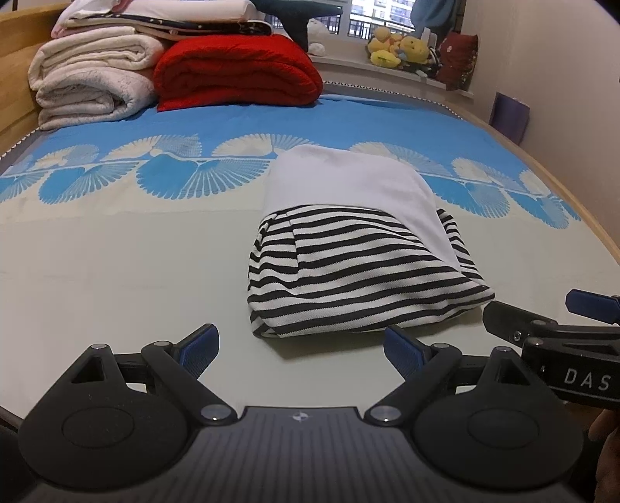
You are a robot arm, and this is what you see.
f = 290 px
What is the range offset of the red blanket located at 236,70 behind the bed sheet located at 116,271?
41.0 cm
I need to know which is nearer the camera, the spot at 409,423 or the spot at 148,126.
the spot at 409,423
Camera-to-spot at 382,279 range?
27.2 cm
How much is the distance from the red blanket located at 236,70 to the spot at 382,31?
98.5 cm
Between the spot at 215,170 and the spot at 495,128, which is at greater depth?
the spot at 495,128
